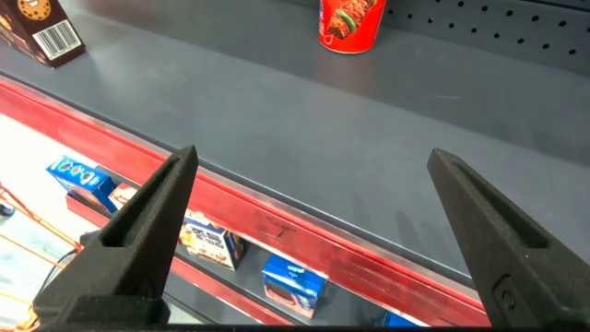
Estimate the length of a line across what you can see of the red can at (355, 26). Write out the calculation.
Physical size ≈ 6.4 cm
Edges: (320, 26), (378, 26)
Apparent size = 378 − 320 = 58 px
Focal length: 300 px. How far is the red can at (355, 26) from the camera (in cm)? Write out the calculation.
Depth = focal length × physical size / apparent size = 300 × 6.4 / 58 = 33.1 cm
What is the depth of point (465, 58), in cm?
35.0
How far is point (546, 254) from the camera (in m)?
0.073
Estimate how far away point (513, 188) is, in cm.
24.1
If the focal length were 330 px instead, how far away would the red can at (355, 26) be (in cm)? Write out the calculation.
Depth = focal length × physical size / apparent size = 330 × 6.4 / 58 = 36.4 cm
